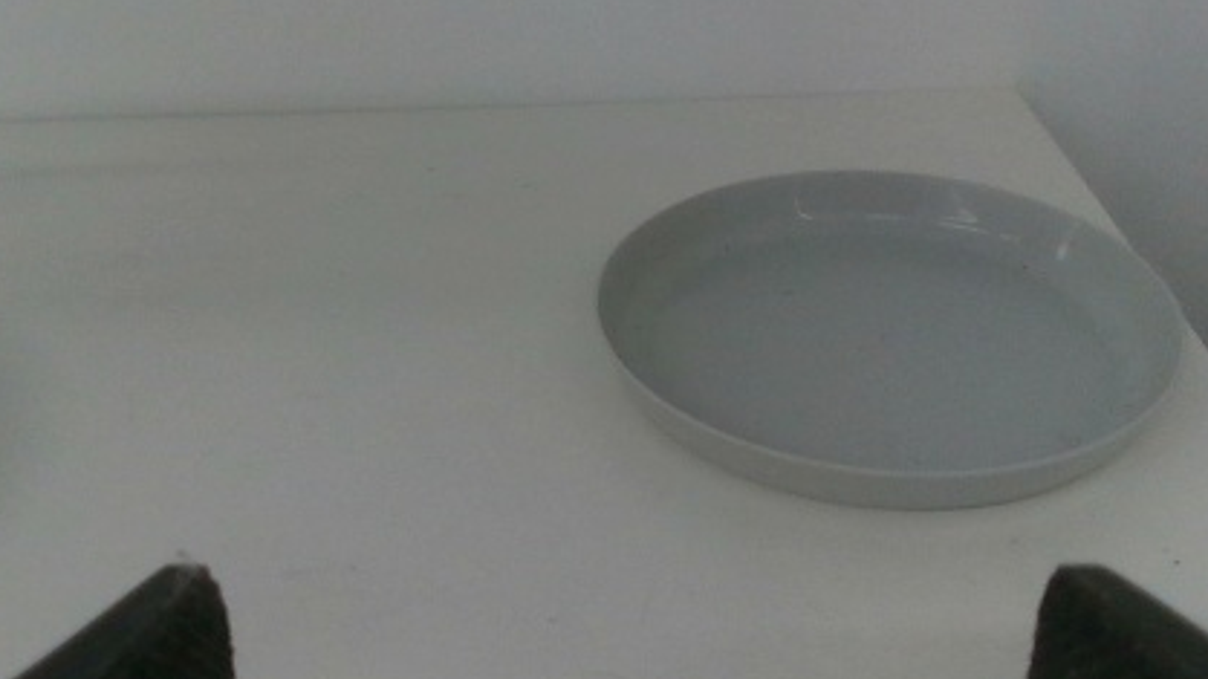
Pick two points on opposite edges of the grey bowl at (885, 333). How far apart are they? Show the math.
Physical span ~ 17.8 cm
Opposite edges: (600, 299), (1172, 381)
Span in the image = sqrt((1172 - 600)**2 + (381 - 299)**2) = 578 px
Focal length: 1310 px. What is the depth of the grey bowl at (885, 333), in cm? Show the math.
Depth = focal length * physical span / span in the image = 1310 * 17.8 / 578 = 40.3 cm
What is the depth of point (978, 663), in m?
0.32
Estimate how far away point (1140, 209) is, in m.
0.65
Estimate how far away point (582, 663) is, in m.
0.33
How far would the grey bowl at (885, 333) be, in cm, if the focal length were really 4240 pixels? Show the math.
Depth = focal length * physical span / span in the image = 4240 * 17.8 / 578 = 130.6 cm
